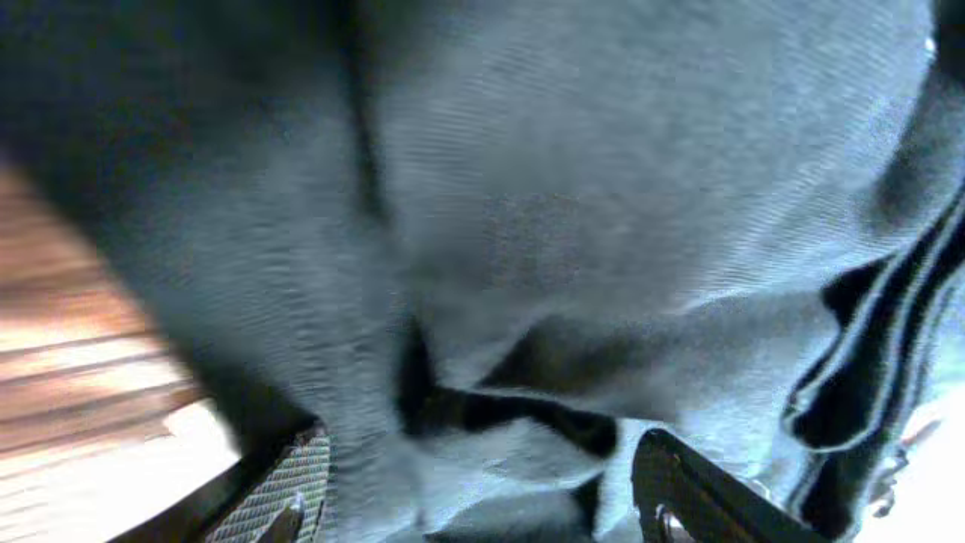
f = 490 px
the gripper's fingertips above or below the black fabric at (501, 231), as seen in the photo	below
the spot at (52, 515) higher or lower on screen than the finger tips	lower
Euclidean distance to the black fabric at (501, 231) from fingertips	4.3 cm
